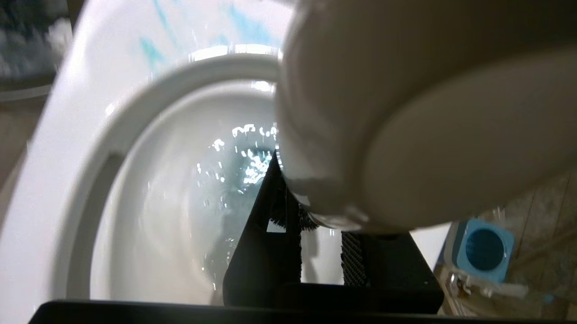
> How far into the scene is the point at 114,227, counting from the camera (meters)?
Approximately 0.304m.
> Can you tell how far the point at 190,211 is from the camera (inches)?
About 15.1in from the camera.
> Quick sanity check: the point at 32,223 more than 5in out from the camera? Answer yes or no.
yes
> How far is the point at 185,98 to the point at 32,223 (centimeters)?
Just about 17.5cm.
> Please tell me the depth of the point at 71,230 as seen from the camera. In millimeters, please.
It's 248mm away.
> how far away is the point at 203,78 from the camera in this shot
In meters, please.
Its depth is about 0.301m.
